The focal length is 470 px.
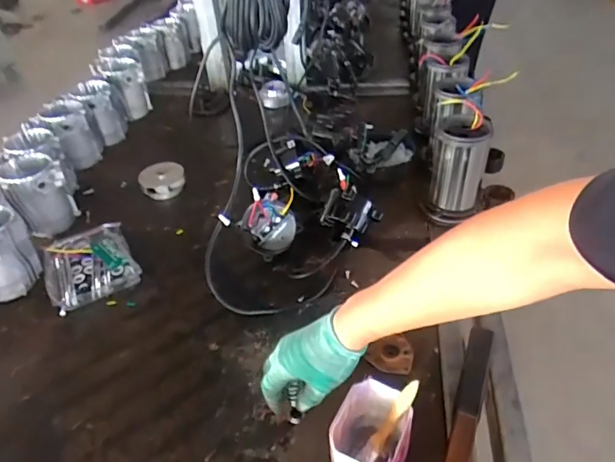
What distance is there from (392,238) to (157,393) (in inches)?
18.41

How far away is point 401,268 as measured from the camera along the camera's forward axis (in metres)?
0.490

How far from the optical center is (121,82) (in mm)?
1224

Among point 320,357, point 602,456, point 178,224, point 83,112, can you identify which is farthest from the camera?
point 602,456

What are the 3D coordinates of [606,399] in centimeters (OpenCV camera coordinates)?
(79.7, 44.8, 125.0)

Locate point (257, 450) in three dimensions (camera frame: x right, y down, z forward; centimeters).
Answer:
(-6.2, 27.2, 58.2)

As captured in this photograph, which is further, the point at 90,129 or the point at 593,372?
the point at 593,372

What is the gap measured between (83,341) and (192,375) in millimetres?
194

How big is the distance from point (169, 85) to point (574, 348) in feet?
4.513

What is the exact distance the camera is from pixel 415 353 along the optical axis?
2.185 feet

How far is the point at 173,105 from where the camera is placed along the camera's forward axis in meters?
1.367

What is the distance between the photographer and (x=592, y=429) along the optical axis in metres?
1.245

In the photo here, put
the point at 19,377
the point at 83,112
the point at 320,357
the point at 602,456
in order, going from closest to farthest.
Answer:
the point at 320,357, the point at 19,377, the point at 83,112, the point at 602,456

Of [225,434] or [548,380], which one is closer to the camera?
[225,434]

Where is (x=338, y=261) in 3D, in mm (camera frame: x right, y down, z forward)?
(55, 55, 838)

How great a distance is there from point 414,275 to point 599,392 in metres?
1.111

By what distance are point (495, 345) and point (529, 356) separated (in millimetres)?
764

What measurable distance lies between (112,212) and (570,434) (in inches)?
50.46

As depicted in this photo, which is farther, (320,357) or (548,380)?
(548,380)

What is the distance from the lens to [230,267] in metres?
0.808

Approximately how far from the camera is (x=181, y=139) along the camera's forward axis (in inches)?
43.64

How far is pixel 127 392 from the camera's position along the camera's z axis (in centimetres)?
66.3

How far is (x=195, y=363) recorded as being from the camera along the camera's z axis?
69.1cm
